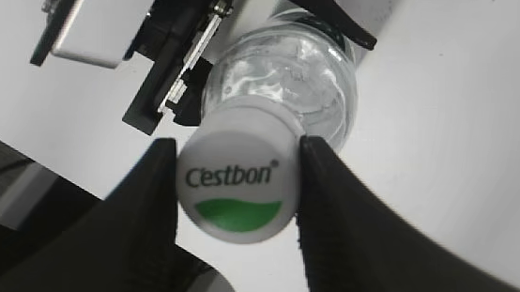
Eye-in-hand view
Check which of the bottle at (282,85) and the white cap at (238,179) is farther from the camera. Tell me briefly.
Probably the bottle.
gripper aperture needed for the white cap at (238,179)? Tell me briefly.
Around 2.9 cm across.
